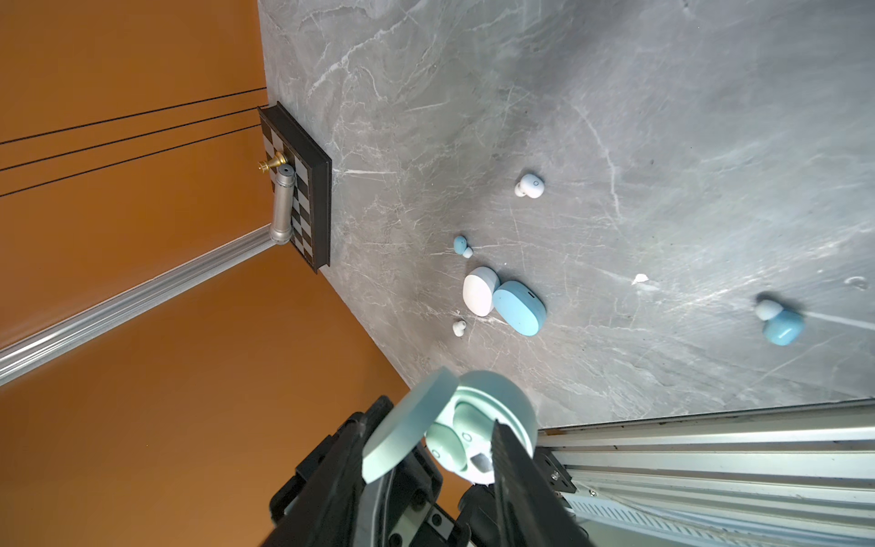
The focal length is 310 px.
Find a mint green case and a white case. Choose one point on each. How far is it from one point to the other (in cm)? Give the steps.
Mint green case: pixel (516, 402), depth ≈ 11.5 cm
White case: pixel (480, 296), depth ≈ 36.2 cm
Offset across the image ≈ 3.3 cm
Depth offset = 36.2 - 11.5 = 24.7 cm
Straight-line distance = sqrt(offset across the image^2 + depth offset^2) = sqrt(3.3^2 + 24.7^2) = 24.9 cm
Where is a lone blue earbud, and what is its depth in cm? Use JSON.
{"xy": [781, 324], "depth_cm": 19.1}
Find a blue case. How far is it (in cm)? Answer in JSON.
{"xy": [519, 307], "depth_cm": 32.7}
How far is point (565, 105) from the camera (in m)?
0.23
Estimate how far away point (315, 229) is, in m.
0.62
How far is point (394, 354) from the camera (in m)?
0.74
